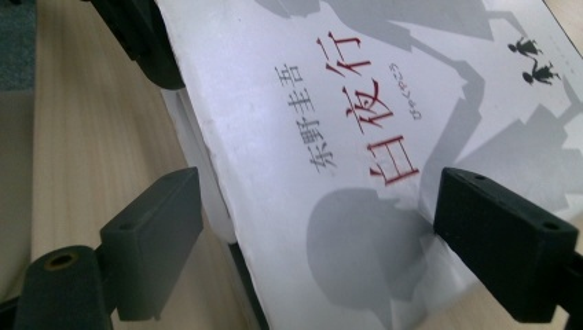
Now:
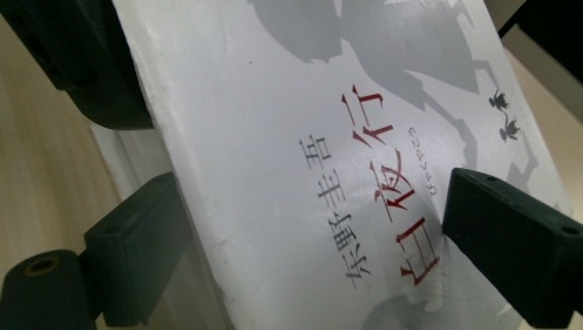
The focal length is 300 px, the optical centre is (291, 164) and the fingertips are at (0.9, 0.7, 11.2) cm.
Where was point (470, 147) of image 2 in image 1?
[474, 85]
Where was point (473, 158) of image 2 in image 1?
[477, 95]
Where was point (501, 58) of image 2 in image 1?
[534, 9]
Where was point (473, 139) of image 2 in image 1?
[479, 79]
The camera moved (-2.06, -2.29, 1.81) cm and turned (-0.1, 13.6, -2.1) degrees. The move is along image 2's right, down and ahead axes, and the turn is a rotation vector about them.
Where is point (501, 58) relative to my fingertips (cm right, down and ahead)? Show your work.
Same point in image 1: (534, 9)
Lens distortion: small
Without the rotation = (534, 9) rotated by (0.1, -13.6, 2.1) degrees = (438, 37)
Shift in x = 438 - 501 = -63 px
Pixels from centre = 438 - 291 = 147 px
Depth = (focal length * move right - pixels from centre * move ahead) / shift = (300 * (-2.06) - 147 * 1.81) / (-63) = (-618 - 266.07) / (-63) = -884.07 / (-63) = 14.0 cm
Right of the camera = (x - centre x) * depth / focal length = (501 - 291) * 14.0 / 300 = 9.8 cm
Down from the camera = (y - centre y) * depth / focal length = (58 - 164) * 14.0 / 300 = -4.9 cm
From the fingertips = (right, down, depth) - fingertips = (9.8, -4.9, 14.0) - (0.9, 0.7, 11.2) = (8.9, -5.6, 2.8) cm
Would the fingertips close on that exact spot? no
